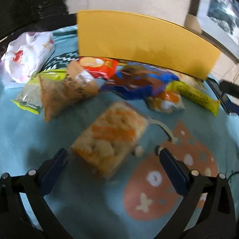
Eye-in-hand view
<question>In the actual world, the white bag at x=25, y=55 is how far from the spot at x=99, y=193?</question>
<answer>Around 27 centimetres.</answer>
<question>Depth estimate for the spot at x=138, y=24, please.</question>
<answer>Around 14 centimetres.</answer>
<question>From the camera, how far is the white bag at x=25, y=55?</question>
<answer>Around 14 centimetres.</answer>
<question>Estimate the distance from the camera to the spot at x=99, y=193.</question>
<answer>Around 10 centimetres.</answer>
<question>How far does the camera sit from the spot at x=72, y=142?</question>
<answer>Around 12 centimetres.</answer>
